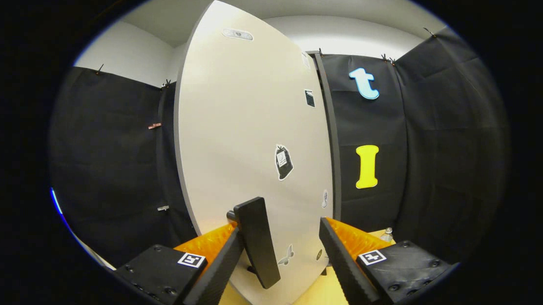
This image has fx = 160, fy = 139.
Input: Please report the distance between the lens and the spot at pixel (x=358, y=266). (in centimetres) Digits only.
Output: 5.7
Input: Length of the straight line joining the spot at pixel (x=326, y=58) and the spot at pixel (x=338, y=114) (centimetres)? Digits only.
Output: 43.2
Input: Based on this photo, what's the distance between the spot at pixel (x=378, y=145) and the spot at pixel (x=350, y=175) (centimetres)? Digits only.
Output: 26.1
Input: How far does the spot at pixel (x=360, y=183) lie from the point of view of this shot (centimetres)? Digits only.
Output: 81.5
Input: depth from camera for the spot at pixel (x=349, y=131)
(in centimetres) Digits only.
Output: 79.7
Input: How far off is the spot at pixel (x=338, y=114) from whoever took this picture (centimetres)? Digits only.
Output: 79.7
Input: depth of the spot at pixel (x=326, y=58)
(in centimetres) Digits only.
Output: 77.7
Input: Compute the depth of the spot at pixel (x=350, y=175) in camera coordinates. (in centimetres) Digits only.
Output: 82.0
